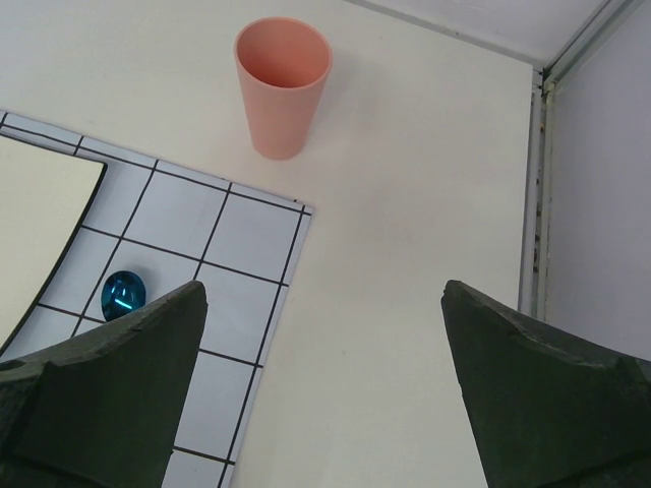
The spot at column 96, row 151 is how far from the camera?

42.3 centimetres

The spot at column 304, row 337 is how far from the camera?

38.9 centimetres

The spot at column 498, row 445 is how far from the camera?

10.2 centimetres

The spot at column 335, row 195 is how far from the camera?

45.3 centimetres

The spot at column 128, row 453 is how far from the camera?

9.1 centimetres

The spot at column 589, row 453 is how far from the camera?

6.9 centimetres

